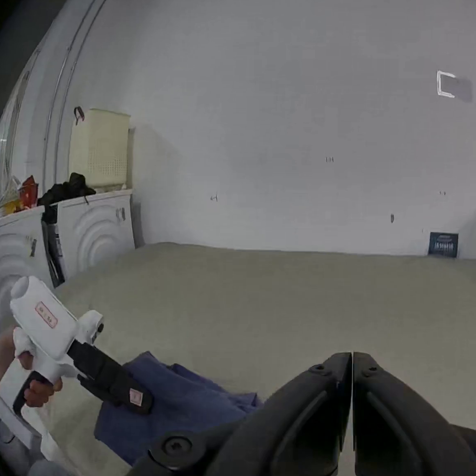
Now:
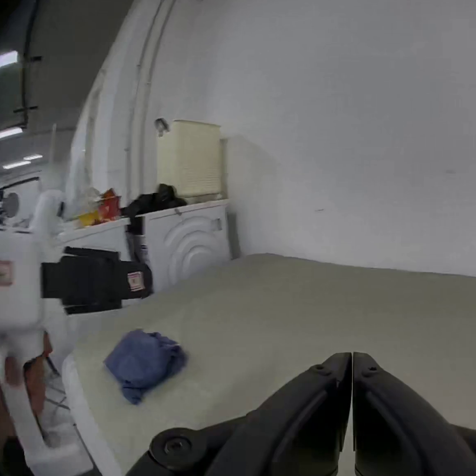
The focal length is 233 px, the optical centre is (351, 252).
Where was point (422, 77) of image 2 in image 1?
[317, 74]
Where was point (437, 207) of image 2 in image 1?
[320, 191]
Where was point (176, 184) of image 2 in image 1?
[86, 174]
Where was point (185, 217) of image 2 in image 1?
[93, 206]
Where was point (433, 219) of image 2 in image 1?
[317, 202]
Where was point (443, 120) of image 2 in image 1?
[331, 113]
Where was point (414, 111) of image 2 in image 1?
[305, 104]
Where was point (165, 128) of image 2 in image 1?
[81, 116]
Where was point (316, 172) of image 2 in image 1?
[213, 160]
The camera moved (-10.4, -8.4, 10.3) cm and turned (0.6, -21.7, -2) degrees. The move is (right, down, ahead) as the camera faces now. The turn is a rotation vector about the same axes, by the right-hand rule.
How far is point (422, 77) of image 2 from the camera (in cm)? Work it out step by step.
Match in image 1: (317, 74)
Lens distortion: too large to triangulate
Depth ~ 86.5 cm
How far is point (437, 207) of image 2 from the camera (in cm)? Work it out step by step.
Match in image 1: (320, 191)
Lens distortion: too large to triangulate
Depth ~ 101.6 cm
